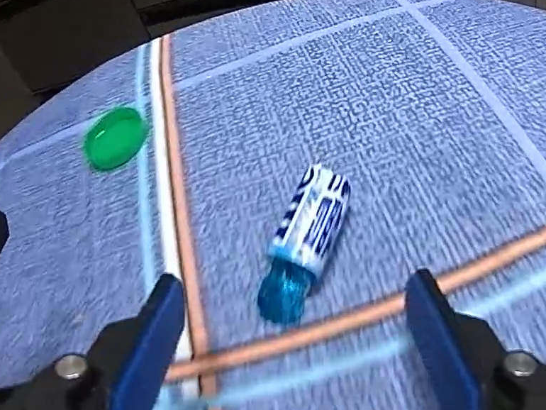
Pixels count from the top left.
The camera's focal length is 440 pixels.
[request] What's the actual width across the blue-and-white candy wrapper? Give it in cm. Leave out the unit.
[reply] 2.0
[request] Roughly how long would you say the blue-and-white candy wrapper is? Give it in cm. Leave out the unit.
[reply] 5.8
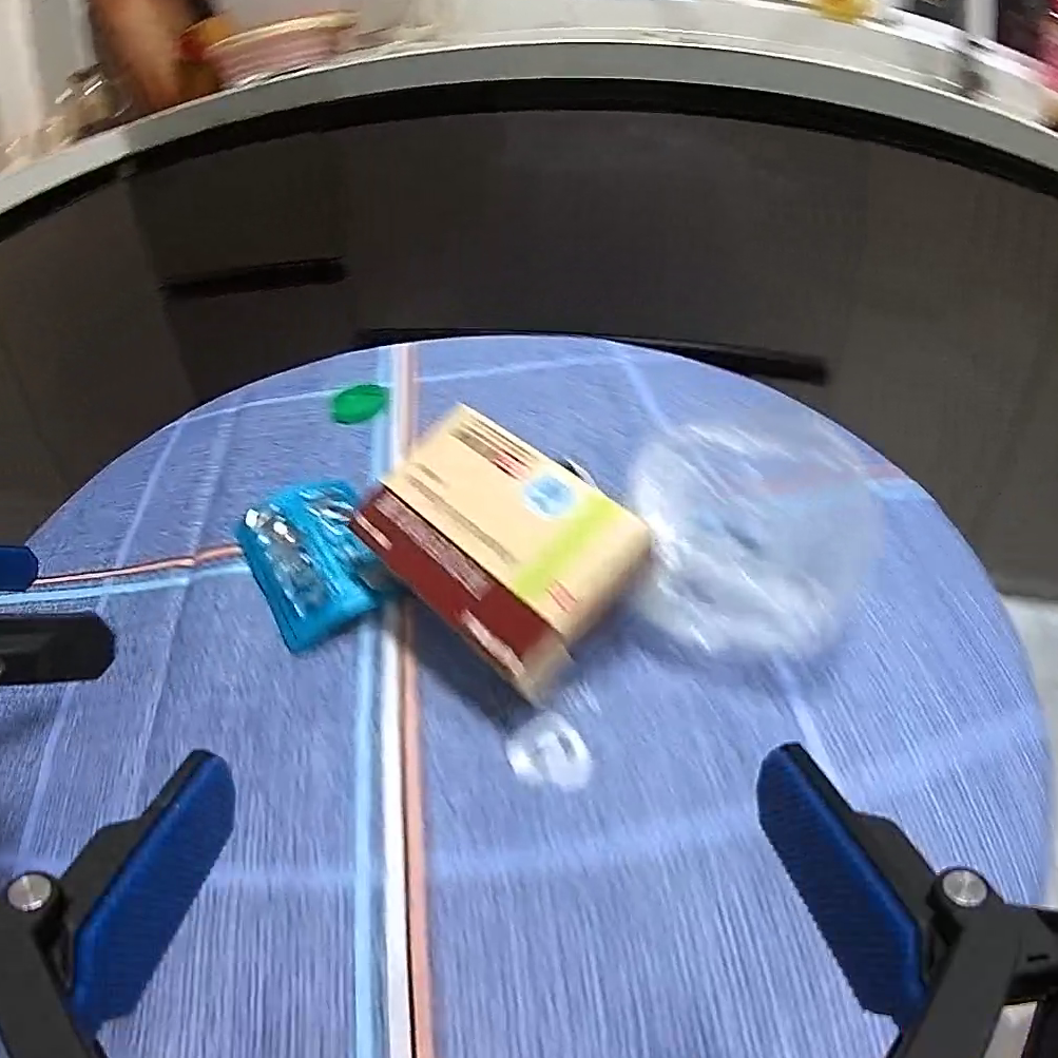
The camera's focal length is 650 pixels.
[request] What's the actual width across the box? Give it in cm. Leave out the unit.
[reply] 7.6
